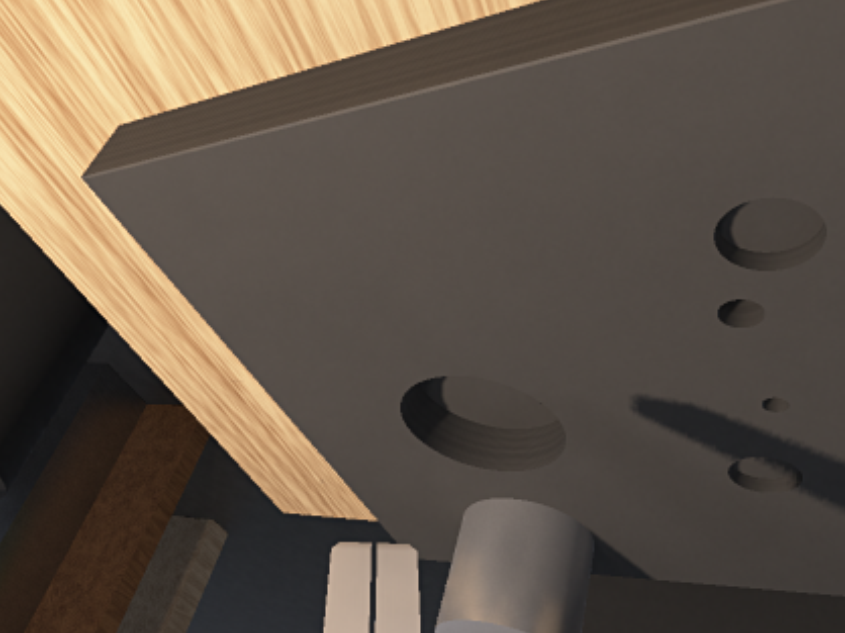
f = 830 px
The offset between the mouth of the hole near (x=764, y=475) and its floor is 0.4 cm.
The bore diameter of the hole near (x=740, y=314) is 0.9 cm.
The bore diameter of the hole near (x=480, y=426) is 4.5 cm.
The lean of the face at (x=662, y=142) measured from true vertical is 90 deg.
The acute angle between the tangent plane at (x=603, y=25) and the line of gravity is 0 deg.
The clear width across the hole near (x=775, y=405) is 0.5 cm.
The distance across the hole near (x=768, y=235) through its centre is 1.8 cm.
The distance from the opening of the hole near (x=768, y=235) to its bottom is 0.5 cm.
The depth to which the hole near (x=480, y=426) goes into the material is 1.5 cm.
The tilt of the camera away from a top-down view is 53 deg.
